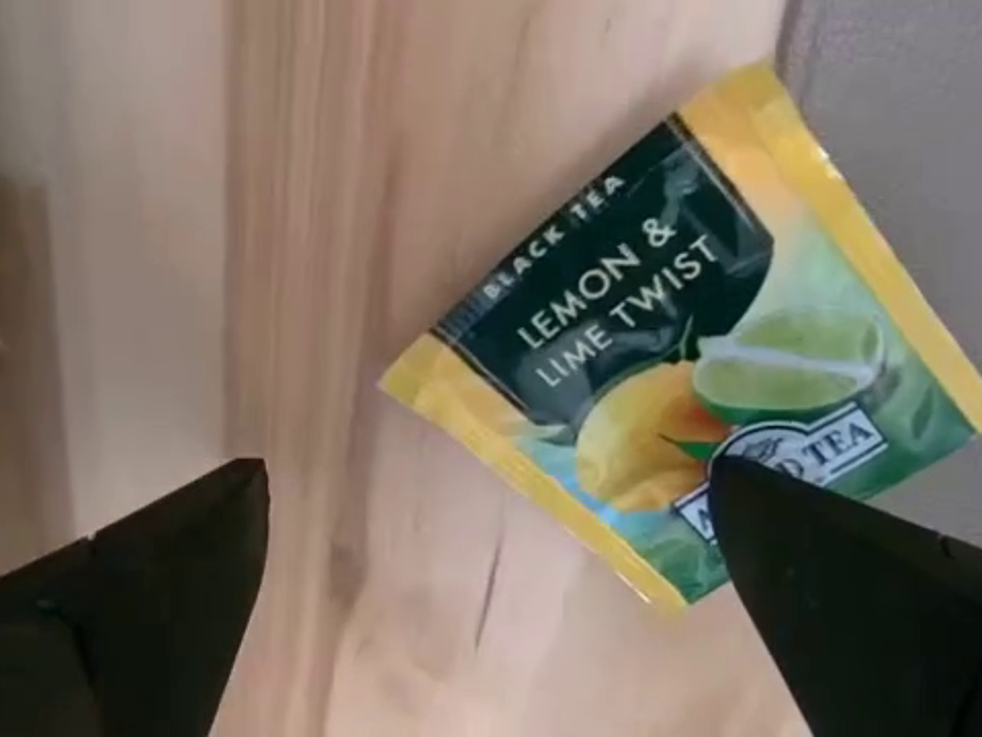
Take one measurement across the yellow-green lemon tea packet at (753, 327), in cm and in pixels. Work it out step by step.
Physical span ≈ 6.1 cm
Opposite edges: (517, 491), (882, 238)
Span in pixels = √((882 - 517)² + (491 - 238)²) = 444 px
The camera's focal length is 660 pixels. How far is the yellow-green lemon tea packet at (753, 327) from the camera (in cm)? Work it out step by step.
Depth = focal length × physical span / span in pixels = 660 × 6.1 / 444 = 9.1 cm
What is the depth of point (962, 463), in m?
0.112
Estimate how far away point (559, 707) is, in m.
0.139
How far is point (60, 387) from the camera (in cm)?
10.1
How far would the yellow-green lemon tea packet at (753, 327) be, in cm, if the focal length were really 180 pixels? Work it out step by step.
Depth = focal length × physical span / span in pixels = 180 × 6.1 / 444 = 2.5 cm
